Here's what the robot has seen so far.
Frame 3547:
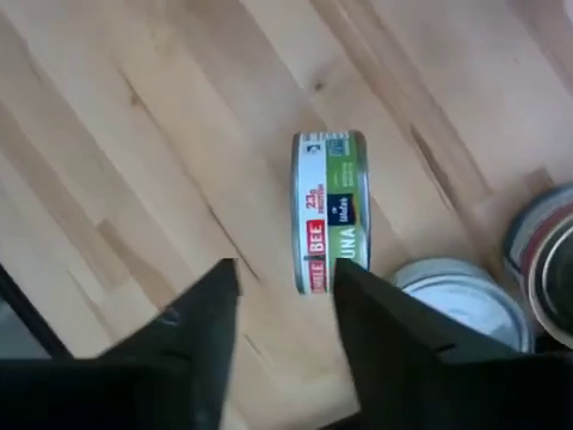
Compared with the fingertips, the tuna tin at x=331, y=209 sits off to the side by 2 centimeters to the right.
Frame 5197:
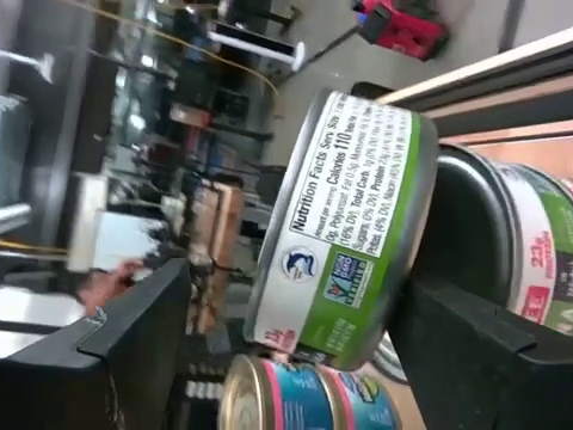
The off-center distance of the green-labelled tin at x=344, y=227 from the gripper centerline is 1 centimeter to the right.
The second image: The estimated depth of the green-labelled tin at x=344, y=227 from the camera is 9 centimeters.
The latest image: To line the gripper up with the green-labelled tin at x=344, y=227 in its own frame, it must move 2 centimeters up.
